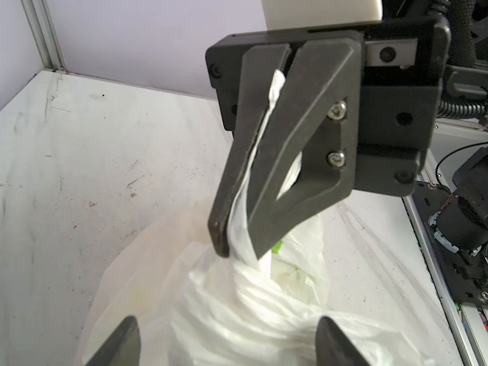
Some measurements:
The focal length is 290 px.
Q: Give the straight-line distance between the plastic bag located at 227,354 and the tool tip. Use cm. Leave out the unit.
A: 0.5
